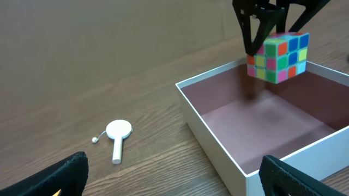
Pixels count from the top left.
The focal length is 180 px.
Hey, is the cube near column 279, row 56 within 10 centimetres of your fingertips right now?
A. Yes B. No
B. No
